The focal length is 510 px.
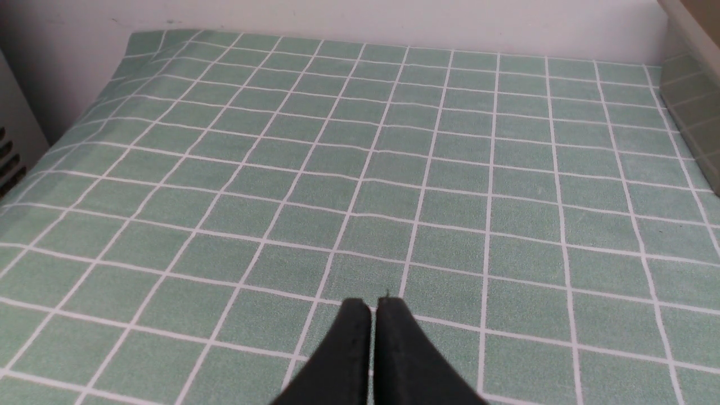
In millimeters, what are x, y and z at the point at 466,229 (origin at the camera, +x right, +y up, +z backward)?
(67, -13, -325)

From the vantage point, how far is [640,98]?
0.46m

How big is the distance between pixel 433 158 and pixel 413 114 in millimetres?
64

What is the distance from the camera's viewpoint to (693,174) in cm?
37.3

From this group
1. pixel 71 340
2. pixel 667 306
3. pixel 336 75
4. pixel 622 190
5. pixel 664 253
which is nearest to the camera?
pixel 71 340

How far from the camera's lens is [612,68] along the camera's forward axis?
0.50 metres

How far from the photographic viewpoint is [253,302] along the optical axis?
0.28 meters

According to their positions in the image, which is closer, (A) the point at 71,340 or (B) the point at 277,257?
(A) the point at 71,340

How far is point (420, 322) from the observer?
0.889ft

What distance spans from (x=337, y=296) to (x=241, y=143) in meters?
0.17

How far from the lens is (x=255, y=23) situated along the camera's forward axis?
21.17 inches

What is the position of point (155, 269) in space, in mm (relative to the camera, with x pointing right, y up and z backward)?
(-118, -35, -291)

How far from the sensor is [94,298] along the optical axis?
0.28 metres

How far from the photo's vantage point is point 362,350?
9.0cm

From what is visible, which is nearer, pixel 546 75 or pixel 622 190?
pixel 622 190

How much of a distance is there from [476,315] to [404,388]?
0.21 meters

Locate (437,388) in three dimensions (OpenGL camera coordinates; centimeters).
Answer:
(1.2, -2.8, -7.8)

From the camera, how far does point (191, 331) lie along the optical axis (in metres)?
0.26

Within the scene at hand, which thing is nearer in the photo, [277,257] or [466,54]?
[277,257]

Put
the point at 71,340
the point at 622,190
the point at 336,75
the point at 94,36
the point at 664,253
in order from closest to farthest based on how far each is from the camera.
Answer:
the point at 71,340, the point at 664,253, the point at 622,190, the point at 336,75, the point at 94,36

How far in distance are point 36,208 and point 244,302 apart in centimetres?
16.0

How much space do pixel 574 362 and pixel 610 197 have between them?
0.473 ft

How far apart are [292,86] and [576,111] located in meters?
0.25
